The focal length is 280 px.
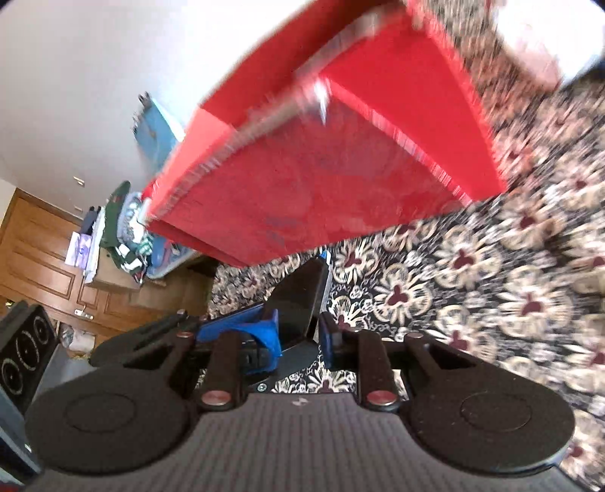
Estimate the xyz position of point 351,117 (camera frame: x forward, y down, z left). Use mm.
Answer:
(109, -54, -21)

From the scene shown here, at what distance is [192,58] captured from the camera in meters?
0.592

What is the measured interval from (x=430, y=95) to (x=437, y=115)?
11 millimetres

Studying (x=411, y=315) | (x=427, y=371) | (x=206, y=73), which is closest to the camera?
(x=427, y=371)

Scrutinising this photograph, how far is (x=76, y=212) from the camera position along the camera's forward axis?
172.6 cm

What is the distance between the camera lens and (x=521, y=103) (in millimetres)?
144

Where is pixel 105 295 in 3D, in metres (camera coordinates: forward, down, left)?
(1.985, 0.422, 1.701)

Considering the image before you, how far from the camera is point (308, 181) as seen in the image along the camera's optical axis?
0.155 meters

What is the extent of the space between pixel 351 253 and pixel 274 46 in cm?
22.7

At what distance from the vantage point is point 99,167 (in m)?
1.122

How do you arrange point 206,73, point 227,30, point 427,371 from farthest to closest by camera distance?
1. point 206,73
2. point 227,30
3. point 427,371

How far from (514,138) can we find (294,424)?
0.691ft

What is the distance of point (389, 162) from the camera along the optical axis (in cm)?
13.1

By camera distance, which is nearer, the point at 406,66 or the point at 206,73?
the point at 406,66

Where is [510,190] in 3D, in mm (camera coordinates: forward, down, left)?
(141, -36, -133)

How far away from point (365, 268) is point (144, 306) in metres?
1.158

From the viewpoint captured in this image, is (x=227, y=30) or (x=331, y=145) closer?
(x=331, y=145)

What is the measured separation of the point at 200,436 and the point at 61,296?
262.3 centimetres

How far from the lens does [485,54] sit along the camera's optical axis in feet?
0.582

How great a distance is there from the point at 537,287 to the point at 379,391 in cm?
12.3

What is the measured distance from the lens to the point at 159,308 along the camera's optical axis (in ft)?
3.573

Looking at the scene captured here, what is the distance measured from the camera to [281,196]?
0.564 ft

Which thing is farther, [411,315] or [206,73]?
[206,73]
